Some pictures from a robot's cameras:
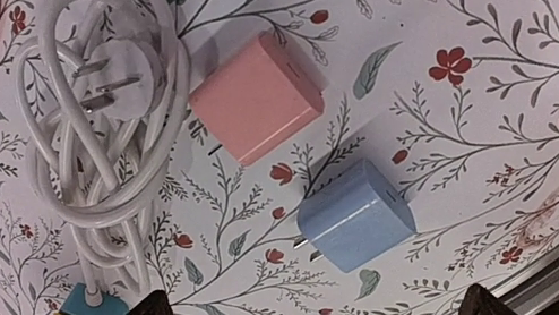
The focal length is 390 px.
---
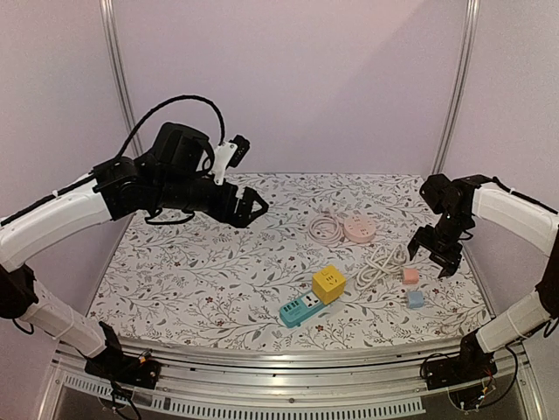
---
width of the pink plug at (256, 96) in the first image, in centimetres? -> 4.6 centimeters.
